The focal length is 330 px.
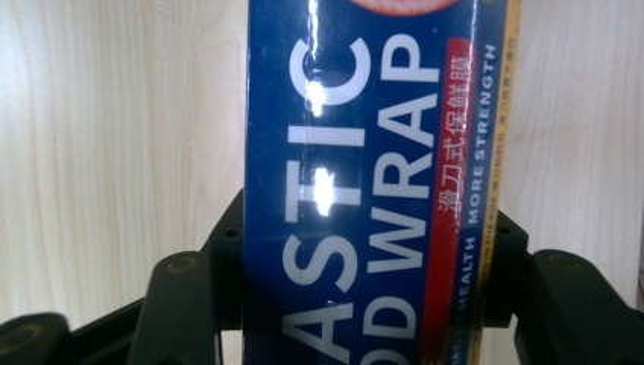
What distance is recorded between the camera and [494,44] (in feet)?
0.201

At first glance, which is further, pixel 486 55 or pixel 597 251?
pixel 597 251

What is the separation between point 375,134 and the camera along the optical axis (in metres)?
0.063

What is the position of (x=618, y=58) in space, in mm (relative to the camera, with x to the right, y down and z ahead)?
(166, -69, 183)

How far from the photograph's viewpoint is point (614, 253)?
19.3 cm

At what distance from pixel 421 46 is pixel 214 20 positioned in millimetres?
172

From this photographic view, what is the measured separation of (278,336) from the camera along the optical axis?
71 mm

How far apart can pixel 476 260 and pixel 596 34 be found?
0.637 ft

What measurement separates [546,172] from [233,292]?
19.2cm

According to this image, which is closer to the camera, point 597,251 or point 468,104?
point 468,104

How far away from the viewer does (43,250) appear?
21.5 cm

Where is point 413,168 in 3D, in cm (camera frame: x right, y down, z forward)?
(1.8, -0.3, 6.4)

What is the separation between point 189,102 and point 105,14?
7.3 centimetres

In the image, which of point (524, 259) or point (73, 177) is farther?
point (73, 177)

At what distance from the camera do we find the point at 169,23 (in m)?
0.196

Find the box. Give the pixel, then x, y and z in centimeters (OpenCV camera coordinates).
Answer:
(372, 183), at (1.0, 0.0, 6.4)

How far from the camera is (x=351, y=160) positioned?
2.52 inches

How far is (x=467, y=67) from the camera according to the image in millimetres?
61
